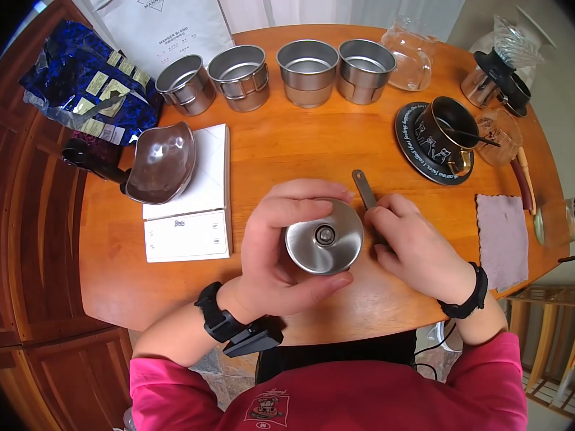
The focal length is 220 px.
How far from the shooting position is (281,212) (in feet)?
0.417

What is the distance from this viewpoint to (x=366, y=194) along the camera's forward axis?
27.2 cm

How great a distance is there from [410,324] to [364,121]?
0.976 feet

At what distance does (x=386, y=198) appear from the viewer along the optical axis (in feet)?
0.747

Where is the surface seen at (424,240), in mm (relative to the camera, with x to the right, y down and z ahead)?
(128, 23, 177)

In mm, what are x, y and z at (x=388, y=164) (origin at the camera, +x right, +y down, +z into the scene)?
(139, -71, 277)

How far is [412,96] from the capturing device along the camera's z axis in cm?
30.1

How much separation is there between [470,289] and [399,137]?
8.66 inches

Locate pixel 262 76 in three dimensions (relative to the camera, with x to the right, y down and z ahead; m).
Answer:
(-0.036, -0.194, 0.262)

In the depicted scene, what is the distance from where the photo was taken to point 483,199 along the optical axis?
0.246 meters

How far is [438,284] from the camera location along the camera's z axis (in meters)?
0.167

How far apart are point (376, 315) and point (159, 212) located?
0.319 meters

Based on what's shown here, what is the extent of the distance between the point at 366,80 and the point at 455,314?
0.318 meters

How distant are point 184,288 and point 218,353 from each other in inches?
37.35

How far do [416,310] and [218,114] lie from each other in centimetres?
42.0

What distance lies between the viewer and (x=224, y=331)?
189mm

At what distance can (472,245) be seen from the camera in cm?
24.4

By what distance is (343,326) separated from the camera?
0.262 meters
